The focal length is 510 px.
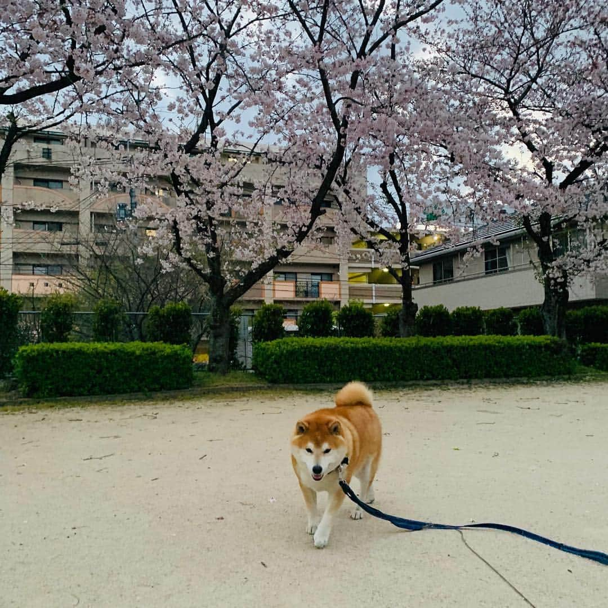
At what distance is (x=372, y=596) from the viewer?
230cm

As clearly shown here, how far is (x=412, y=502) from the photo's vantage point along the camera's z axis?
11.8 ft

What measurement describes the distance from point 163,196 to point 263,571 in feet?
71.1

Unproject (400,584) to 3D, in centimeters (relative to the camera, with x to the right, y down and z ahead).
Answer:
(45, 132, 241)

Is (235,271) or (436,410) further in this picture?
(235,271)

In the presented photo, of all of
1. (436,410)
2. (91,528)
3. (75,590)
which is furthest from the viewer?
(436,410)

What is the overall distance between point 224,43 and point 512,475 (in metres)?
8.25

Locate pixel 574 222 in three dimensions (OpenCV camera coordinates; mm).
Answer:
(9328, -2805, 17625)

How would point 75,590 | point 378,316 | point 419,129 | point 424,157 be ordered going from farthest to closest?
point 378,316 > point 424,157 > point 419,129 > point 75,590

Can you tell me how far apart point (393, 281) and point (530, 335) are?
22.9 meters

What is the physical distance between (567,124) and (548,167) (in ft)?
4.14

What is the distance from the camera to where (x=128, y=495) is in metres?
3.85

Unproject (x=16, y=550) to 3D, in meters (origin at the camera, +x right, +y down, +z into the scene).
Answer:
(-1.61, 1.37, 2.85)

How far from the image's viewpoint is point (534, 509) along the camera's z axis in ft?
11.1

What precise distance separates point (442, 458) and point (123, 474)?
115 inches

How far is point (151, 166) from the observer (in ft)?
35.4

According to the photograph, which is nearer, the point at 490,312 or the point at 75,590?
the point at 75,590

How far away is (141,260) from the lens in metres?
14.3

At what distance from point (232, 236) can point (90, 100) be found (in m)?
9.86

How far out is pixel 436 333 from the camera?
14.6 meters

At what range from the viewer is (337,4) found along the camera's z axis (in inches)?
387

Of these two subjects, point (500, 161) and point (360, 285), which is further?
point (360, 285)

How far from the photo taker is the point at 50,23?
649 centimetres
